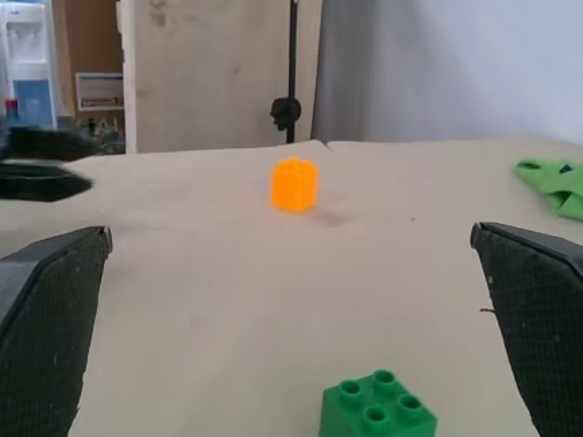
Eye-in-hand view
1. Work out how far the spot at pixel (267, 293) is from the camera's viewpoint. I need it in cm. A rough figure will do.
36 centimetres.
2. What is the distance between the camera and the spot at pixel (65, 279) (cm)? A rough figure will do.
8 centimetres.
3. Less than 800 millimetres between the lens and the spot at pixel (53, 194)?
Yes.
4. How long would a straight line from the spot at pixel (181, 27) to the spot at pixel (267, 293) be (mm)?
974 millimetres.
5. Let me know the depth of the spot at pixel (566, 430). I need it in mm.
77 millimetres.
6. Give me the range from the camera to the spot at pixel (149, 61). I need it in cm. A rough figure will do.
117 centimetres.
